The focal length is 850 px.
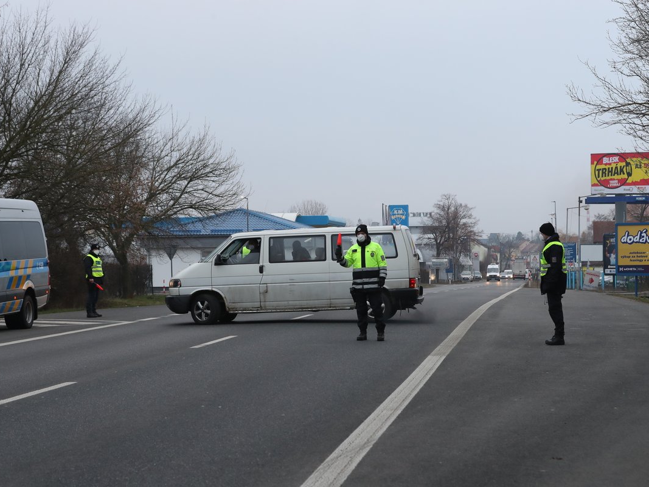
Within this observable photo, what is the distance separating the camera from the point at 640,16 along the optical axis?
16.2 metres

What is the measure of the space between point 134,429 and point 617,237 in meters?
35.8

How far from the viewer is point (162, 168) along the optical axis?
3552 centimetres

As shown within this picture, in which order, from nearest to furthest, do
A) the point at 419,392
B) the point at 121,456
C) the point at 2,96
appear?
the point at 121,456 → the point at 419,392 → the point at 2,96

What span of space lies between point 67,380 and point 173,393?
5.55ft

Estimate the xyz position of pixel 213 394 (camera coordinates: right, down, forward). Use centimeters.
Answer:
(-105, 143, 803)

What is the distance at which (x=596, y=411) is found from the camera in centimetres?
709

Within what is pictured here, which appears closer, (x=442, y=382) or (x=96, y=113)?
(x=442, y=382)

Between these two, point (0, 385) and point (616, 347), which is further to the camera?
point (616, 347)

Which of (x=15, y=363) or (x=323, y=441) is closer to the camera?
(x=323, y=441)

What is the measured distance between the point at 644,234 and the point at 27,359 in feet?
109

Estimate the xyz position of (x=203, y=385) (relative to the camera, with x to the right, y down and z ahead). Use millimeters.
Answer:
(-1235, 1443, 8659)

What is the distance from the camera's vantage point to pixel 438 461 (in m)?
5.41

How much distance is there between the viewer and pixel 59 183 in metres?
24.6

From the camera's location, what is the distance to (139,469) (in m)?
5.25

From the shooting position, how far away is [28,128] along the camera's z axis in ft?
77.7

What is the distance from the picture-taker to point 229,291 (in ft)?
55.2

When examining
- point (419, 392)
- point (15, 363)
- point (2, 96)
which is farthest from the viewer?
point (2, 96)

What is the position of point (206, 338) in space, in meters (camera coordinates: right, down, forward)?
(-1.93, 1.55, 13.88)

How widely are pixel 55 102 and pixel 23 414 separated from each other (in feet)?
61.7

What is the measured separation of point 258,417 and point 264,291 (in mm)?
9889

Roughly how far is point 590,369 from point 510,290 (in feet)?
126

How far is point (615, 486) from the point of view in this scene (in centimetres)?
486
